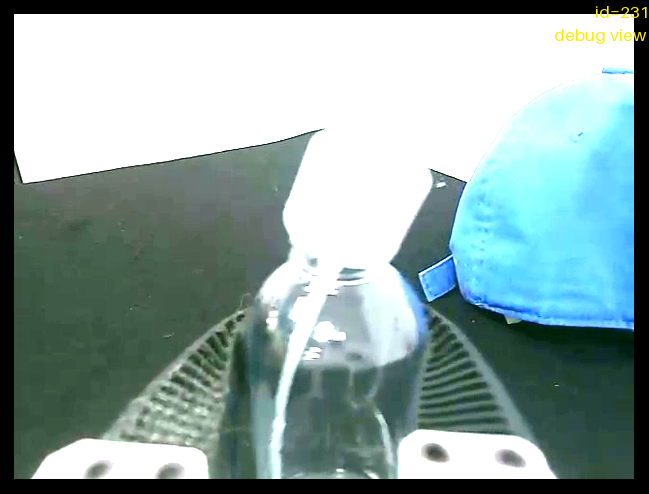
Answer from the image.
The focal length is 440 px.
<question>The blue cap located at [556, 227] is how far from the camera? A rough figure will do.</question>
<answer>21 centimetres</answer>
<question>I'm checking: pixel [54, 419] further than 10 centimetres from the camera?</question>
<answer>yes</answer>
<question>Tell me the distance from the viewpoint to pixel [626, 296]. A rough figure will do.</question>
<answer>21 centimetres</answer>
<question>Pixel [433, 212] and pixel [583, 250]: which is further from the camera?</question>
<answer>pixel [433, 212]</answer>
